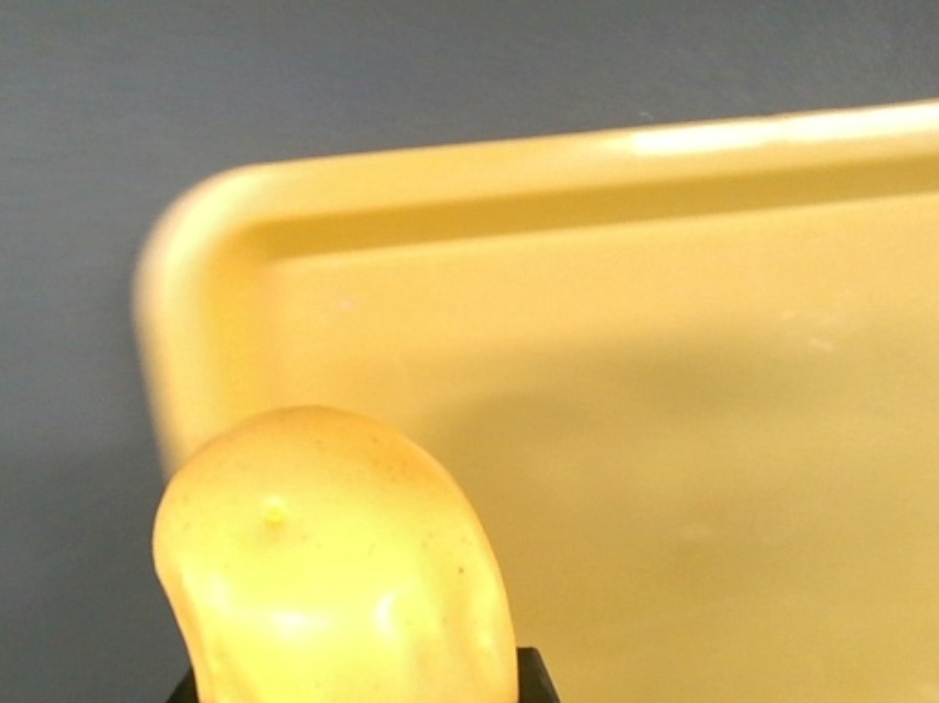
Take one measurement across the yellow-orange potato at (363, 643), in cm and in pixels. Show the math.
Actual size ≈ 5.8 cm
Opposite edges: (195, 687), (509, 605)
Size in pixels = √((509 - 195)² + (687 - 605)²) = 325 px
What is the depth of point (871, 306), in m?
0.239
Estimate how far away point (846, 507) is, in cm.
25.5
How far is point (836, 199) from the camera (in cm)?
22.9
